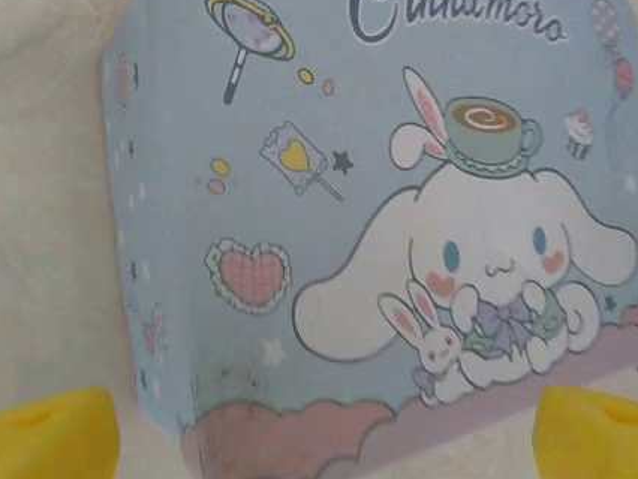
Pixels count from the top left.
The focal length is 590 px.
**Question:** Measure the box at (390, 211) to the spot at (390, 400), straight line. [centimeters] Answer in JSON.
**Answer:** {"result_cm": 4.5}

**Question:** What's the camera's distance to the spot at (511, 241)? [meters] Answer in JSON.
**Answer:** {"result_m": 0.166}

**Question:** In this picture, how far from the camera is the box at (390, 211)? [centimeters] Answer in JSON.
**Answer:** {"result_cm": 14.5}

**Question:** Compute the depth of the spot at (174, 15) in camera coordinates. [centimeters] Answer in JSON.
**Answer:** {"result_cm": 11.9}

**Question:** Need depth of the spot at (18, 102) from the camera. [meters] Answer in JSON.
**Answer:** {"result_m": 0.171}

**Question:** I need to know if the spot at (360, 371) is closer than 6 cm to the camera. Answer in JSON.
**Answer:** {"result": false}

